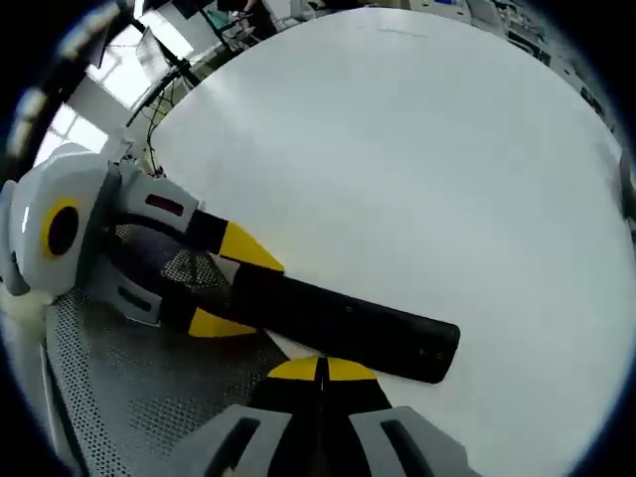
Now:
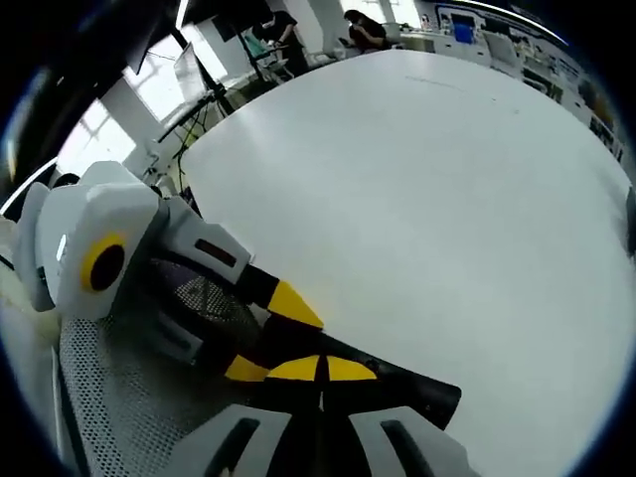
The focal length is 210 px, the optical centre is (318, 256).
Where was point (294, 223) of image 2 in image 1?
[262, 177]
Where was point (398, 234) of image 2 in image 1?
[372, 177]
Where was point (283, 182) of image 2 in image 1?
[250, 139]
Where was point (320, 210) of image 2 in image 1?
[288, 161]
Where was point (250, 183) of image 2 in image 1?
[218, 146]
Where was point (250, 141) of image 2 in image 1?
[218, 106]
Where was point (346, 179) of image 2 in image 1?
[314, 128]
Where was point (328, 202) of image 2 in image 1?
[296, 152]
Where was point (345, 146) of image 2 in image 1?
[313, 98]
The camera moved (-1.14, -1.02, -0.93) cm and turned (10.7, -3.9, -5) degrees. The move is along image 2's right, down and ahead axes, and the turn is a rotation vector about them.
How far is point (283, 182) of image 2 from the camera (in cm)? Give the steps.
In image 1: (250, 139)
Lens distortion: too large to triangulate
Depth by eye: about 26.1 cm
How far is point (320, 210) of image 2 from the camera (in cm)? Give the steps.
In image 1: (288, 161)
Lens distortion: too large to triangulate
Depth by eye: about 21.8 cm
